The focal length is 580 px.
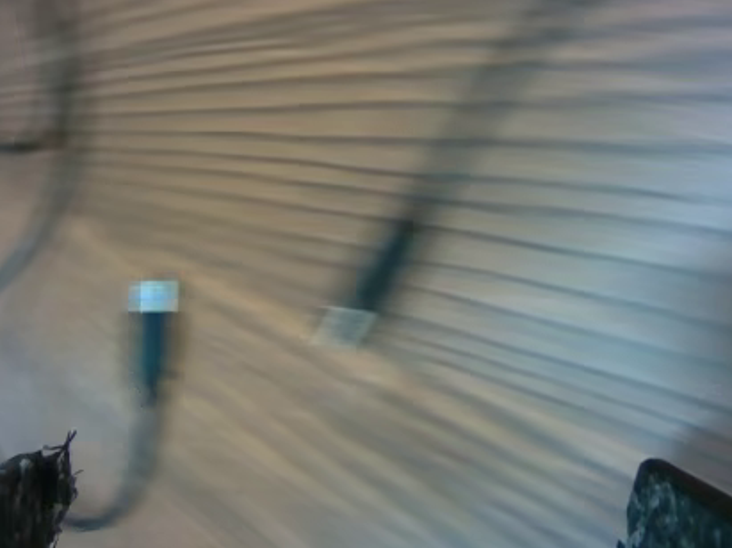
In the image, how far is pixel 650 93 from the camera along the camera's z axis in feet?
0.428

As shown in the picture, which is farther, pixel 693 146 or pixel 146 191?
pixel 146 191

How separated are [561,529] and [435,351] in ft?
0.171

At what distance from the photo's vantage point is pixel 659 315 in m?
0.127

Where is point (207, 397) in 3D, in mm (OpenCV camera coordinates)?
(-57, 44, 206)

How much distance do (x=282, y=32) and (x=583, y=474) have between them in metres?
0.162

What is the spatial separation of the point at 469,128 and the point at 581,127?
0.095 ft

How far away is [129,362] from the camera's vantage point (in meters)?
0.233

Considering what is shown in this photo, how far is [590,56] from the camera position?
0.453 ft

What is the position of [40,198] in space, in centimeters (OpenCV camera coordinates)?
(-16.2, -3.8, 28.1)

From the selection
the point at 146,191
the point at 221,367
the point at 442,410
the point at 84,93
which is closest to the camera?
the point at 442,410

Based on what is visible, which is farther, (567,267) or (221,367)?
(221,367)

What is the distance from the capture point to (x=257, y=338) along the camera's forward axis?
0.194 metres

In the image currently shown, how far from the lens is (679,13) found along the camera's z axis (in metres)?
0.128

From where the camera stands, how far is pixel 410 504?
0.520 ft

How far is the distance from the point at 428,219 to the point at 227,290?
0.081 meters

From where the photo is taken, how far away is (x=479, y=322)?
150 mm

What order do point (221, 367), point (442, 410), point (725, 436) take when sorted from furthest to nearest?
point (221, 367), point (442, 410), point (725, 436)

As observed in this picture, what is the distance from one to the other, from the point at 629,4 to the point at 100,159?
214 millimetres

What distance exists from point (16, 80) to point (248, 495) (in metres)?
0.254

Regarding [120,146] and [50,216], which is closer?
[120,146]

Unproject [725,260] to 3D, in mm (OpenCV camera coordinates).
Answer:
(75, -3, 121)

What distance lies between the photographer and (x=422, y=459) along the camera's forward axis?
0.157 m
